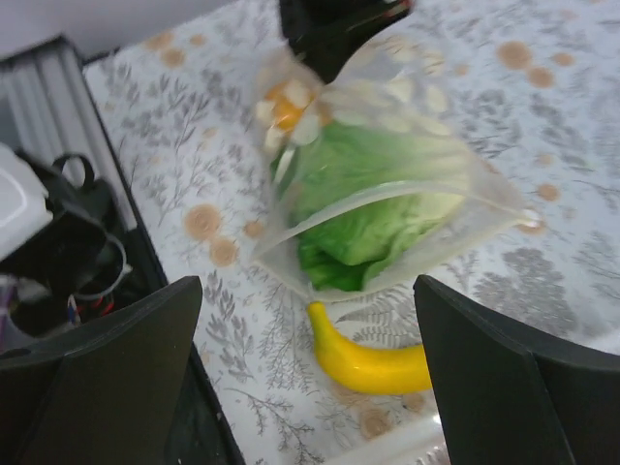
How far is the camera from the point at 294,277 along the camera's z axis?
0.350 meters

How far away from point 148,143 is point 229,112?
97mm

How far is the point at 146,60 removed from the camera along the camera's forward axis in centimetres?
46.2

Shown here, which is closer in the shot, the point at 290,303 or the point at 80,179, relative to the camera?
the point at 290,303

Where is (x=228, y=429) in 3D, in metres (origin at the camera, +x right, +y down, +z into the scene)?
(-0.073, 0.172, 0.336)

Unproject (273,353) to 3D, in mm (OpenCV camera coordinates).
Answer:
(-34, 108, 353)

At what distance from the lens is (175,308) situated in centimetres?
12.1

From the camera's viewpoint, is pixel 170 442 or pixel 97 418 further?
pixel 170 442

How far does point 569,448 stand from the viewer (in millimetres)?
63

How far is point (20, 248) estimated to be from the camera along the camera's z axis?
24.5 cm

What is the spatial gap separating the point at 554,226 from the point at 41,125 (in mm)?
578

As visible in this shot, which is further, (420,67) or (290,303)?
(420,67)

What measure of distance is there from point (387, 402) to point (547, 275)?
0.195 meters

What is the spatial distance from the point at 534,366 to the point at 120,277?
1.230ft

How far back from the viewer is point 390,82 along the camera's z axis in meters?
0.368

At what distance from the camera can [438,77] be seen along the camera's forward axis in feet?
1.420

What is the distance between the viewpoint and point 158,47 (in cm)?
46.8

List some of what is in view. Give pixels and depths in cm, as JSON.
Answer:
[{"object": "banana", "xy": [373, 363], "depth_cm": 31.0}, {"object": "black rail", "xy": [58, 243], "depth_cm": 26.5}]
